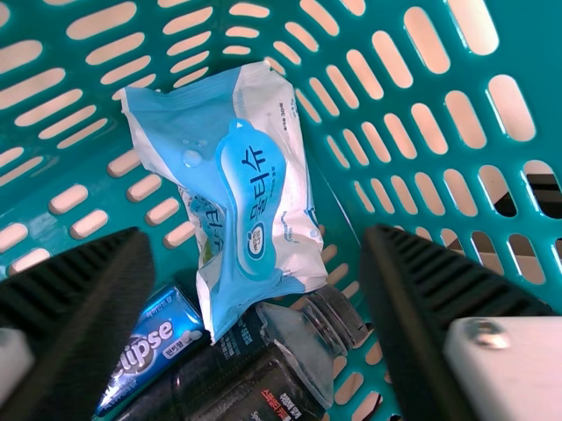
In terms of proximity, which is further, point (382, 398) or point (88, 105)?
point (382, 398)

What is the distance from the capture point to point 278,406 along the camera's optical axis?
0.561 feet

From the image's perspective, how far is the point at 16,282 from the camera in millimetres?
84

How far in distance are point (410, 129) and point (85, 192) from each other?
0.18 metres

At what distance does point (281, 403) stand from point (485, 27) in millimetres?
182

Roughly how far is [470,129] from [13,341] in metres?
0.16

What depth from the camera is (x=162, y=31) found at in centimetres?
12.7

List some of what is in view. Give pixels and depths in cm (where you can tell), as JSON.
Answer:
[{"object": "wet wipes pack", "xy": [241, 189], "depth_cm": 17.2}, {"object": "clear bottle", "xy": [302, 338]}, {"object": "glossy blue container", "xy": [153, 346], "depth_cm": 18.9}]

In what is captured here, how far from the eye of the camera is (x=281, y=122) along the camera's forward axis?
180 millimetres

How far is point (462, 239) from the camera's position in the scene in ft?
0.57

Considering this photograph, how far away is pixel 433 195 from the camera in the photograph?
0.17 meters

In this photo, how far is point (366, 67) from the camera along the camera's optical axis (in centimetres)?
15.5

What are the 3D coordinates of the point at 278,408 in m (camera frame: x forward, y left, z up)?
(0.171, 0.001, -0.102)

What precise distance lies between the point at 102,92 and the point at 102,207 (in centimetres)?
8.1

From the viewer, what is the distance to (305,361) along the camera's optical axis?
0.598 feet

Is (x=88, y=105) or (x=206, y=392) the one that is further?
(x=206, y=392)

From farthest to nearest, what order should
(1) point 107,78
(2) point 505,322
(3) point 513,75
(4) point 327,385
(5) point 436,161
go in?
(4) point 327,385 → (5) point 436,161 → (1) point 107,78 → (3) point 513,75 → (2) point 505,322

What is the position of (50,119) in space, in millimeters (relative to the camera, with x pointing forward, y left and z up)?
(136, 93, 34)
